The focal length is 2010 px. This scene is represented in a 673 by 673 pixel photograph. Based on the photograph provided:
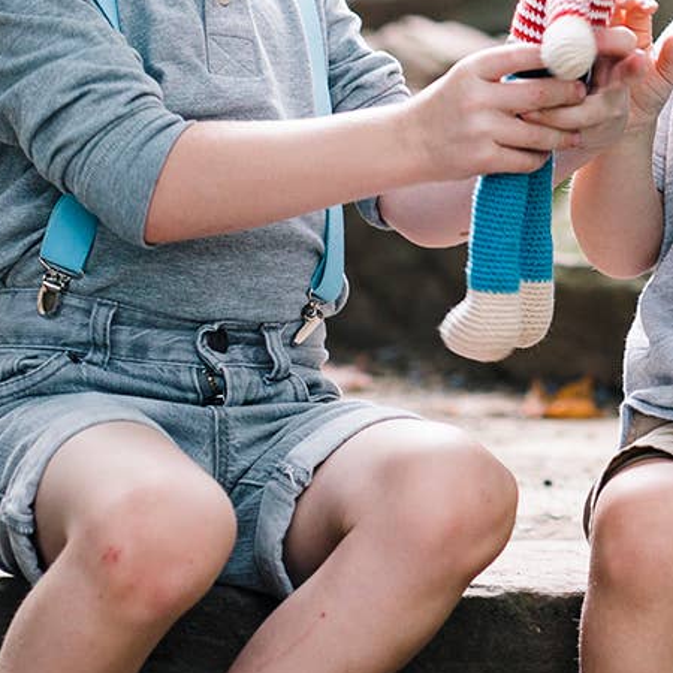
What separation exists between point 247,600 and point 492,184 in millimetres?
449

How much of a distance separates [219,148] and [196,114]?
141 millimetres

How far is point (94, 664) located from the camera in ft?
5.53

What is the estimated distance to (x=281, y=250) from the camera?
1.92 m

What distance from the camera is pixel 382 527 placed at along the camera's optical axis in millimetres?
1719

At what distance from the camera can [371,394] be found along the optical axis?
11.2 ft

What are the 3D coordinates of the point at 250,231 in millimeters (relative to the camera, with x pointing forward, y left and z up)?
(1901, 80, 99)

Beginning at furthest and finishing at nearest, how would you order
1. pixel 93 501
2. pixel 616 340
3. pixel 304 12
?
1. pixel 616 340
2. pixel 304 12
3. pixel 93 501

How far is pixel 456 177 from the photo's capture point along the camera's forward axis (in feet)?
5.66

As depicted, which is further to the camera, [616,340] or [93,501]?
[616,340]

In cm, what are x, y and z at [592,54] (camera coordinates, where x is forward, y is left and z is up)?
(169, -22, 24)

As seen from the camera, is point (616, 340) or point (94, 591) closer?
point (94, 591)

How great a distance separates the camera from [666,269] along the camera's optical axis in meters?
1.96

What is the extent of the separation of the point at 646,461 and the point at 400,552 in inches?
11.1

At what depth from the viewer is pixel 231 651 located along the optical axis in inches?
73.7

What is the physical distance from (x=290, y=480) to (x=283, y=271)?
8.5 inches

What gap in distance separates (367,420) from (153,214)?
0.91ft

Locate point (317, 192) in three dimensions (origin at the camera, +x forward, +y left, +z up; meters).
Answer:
(1.74, 0.02, 0.12)

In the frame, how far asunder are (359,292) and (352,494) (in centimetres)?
192

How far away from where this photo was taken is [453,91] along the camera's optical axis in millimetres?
1701

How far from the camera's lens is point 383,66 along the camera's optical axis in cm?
208

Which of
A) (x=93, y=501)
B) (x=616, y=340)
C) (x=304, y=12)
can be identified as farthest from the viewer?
(x=616, y=340)

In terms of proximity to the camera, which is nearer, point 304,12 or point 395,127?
point 395,127
